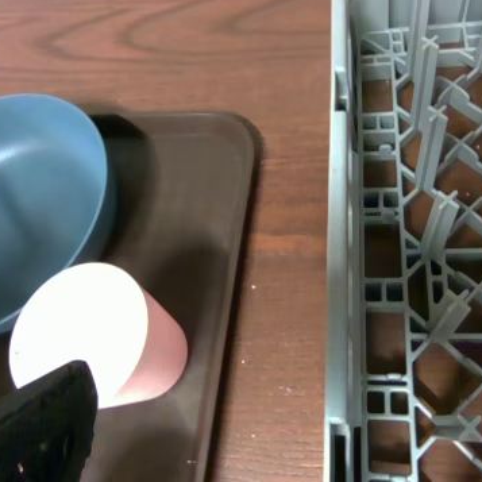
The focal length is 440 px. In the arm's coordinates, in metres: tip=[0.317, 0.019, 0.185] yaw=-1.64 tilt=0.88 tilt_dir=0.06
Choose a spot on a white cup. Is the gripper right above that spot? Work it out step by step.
White cup: at (92, 320)
Going straight down, the gripper lands at: (338, 420)
Gap right in the picture ~ -0.128 m
Gap up in the picture ~ 0.048 m
Picture right, in the arm's axes = (cos(yaw), sin(yaw)) = (cos(-1.64), sin(-1.64)) = (-0.069, -0.998)
Picture up, in the arm's axes = (-sin(yaw), cos(yaw)) = (0.998, -0.069)
Move = gap right * picture right + gap up * picture up = -0.128 * (-0.069, -0.998) + 0.048 * (0.998, -0.069) = (0.057, 0.124) m
Target = tip + move = (0.317, 0.019) + (0.057, 0.124) = (0.374, 0.143) m
Distance to move = sqrt(0.057**2 + 0.124**2) = 0.136 m
Lined up (within 0.02 m)? 0.136 >= 0.02, so no
